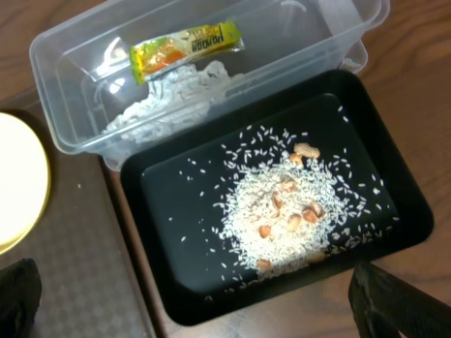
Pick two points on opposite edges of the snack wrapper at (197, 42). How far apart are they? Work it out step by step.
True size ~ 13.2 cm
Opposite edges: (131, 66), (237, 29)
Apparent size = sqrt((237 - 131)**2 + (66 - 29)**2) = 112 px
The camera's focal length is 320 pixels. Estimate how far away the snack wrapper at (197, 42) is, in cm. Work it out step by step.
Distance from the camera = focal length * true size / apparent size = 320 * 13.2 / 112 = 37.7 cm
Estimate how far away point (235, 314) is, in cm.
33.8
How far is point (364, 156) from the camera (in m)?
0.338
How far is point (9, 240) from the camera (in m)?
0.390
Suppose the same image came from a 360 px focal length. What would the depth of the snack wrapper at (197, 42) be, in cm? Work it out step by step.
Distance from the camera = focal length * true size / apparent size = 360 * 13.2 / 112 = 42.4 cm
